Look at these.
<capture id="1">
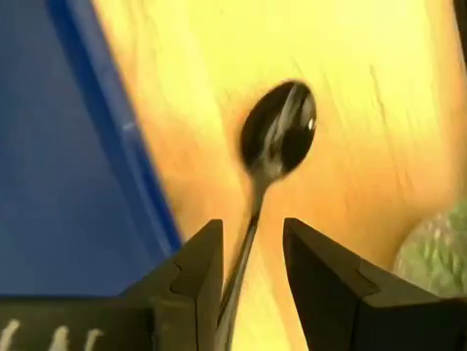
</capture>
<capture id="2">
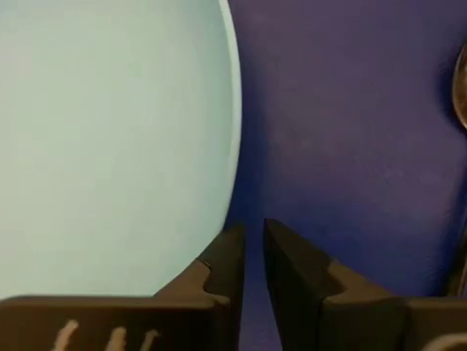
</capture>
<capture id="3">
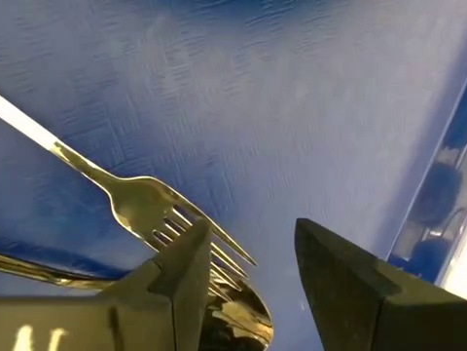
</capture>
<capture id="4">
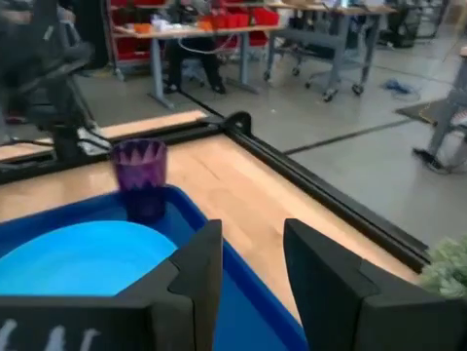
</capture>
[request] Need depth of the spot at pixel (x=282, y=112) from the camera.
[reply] 328.4 centimetres.
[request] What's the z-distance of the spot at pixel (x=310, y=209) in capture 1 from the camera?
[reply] 18.2 centimetres.
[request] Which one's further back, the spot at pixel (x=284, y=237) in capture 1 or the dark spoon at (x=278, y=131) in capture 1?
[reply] The dark spoon at (x=278, y=131) in capture 1.
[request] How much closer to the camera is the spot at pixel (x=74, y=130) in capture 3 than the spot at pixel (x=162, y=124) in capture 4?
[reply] 70.8 centimetres.
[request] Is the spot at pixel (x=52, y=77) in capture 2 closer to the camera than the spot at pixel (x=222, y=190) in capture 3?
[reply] No.
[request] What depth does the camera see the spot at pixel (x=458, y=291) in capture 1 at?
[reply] 13.1 centimetres.
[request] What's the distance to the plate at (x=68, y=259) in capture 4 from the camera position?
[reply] 41.7 centimetres.
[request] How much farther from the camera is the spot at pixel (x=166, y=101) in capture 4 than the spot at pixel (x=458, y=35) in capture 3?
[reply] 328.0 centimetres.
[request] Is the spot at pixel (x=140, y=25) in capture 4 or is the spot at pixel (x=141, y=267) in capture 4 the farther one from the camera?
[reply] The spot at pixel (x=140, y=25) in capture 4.
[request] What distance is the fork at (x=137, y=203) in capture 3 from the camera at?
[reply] 11.4 centimetres.
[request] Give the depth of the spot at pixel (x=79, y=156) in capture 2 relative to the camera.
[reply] 15.6 centimetres.
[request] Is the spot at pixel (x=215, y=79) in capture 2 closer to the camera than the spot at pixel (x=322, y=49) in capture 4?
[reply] Yes.
